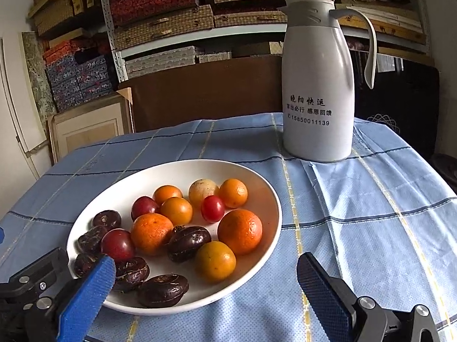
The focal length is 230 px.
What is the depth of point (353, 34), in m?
0.796
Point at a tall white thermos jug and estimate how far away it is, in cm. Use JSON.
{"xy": [317, 70], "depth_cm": 28.8}
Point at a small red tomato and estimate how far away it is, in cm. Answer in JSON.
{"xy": [212, 205], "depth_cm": 26.2}
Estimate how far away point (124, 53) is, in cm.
102.8
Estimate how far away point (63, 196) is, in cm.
41.2
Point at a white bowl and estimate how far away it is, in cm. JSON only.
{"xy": [181, 174], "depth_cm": 35.8}
